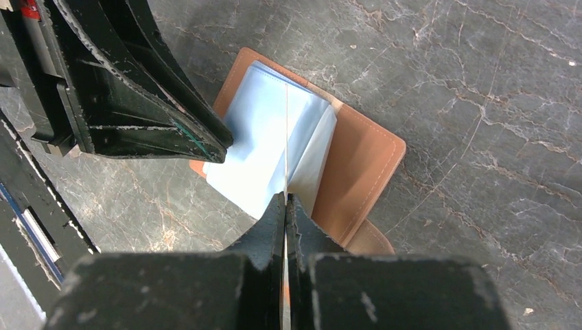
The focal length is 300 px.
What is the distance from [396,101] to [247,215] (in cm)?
13.4

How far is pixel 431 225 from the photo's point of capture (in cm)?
18.4

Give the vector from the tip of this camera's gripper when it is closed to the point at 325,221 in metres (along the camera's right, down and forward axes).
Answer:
(0.027, 0.022, 0.056)

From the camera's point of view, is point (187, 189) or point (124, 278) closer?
point (124, 278)

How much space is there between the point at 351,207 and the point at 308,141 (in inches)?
2.06

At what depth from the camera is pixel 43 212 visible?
31.9cm

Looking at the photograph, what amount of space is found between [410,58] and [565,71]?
77mm

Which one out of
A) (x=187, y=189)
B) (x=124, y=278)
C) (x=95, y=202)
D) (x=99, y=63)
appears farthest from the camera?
(x=95, y=202)

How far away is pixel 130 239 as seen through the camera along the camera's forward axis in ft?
0.909

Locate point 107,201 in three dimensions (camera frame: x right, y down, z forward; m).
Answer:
(-0.175, 0.034, 0.283)

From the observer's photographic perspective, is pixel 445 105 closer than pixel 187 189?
Yes

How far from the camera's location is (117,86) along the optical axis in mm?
167

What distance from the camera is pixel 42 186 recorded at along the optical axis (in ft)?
1.033

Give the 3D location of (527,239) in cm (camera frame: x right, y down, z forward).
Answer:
(13.5, 4.2, 16.7)

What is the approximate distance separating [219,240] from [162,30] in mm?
177

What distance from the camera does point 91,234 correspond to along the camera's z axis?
0.971 ft

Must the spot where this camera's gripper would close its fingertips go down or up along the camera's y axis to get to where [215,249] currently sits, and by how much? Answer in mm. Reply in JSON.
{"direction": "down", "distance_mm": 52}

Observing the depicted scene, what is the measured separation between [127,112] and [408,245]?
0.635ft

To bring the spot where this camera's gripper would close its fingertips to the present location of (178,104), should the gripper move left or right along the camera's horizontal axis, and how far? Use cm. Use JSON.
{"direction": "left", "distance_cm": 6.4}

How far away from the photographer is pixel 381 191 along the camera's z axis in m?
0.191

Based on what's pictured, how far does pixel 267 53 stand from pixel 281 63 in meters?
0.014

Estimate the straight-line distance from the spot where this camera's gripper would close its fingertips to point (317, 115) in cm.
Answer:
6.7

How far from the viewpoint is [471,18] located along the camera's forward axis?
16.6 cm

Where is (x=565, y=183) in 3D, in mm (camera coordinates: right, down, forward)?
(149, 9, 158)

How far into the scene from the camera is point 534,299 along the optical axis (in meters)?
0.169

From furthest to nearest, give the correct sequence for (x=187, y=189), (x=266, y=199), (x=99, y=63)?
(x=187, y=189) > (x=266, y=199) > (x=99, y=63)

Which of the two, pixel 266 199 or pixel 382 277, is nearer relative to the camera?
pixel 382 277
